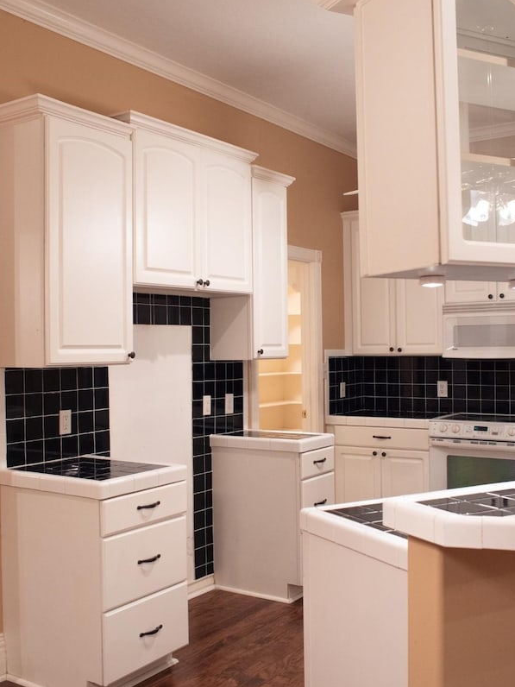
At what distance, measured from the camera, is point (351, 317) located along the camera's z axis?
5702 mm

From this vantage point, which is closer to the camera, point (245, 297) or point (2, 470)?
point (2, 470)

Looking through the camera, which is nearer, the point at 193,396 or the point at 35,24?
the point at 35,24

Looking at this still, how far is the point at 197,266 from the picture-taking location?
12.5 feet

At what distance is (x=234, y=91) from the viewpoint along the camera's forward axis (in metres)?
4.50

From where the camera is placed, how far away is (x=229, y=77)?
4.30 metres

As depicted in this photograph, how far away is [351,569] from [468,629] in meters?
0.43

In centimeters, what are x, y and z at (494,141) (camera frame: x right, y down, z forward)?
(62, -53, 192)

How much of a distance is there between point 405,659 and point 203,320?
9.02 ft

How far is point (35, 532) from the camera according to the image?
3.08 m

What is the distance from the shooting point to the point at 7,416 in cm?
320

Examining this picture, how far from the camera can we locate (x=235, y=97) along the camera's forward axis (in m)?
4.54

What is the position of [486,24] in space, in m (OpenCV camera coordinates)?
(0.61, -0.85, 1.94)

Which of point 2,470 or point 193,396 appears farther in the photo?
point 193,396

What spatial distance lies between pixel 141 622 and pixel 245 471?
4.37 feet

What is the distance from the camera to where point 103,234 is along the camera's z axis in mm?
3245

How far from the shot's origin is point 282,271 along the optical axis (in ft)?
14.7

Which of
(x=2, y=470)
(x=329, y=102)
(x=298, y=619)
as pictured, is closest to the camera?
(x=2, y=470)

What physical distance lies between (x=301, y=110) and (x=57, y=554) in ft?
10.8

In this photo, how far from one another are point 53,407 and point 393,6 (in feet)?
7.52

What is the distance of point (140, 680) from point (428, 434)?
8.57 ft

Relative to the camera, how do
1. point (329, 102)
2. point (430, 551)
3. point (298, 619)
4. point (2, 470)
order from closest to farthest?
point (430, 551) < point (2, 470) < point (298, 619) < point (329, 102)

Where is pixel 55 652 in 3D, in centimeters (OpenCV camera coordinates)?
(-83, 127, 299)
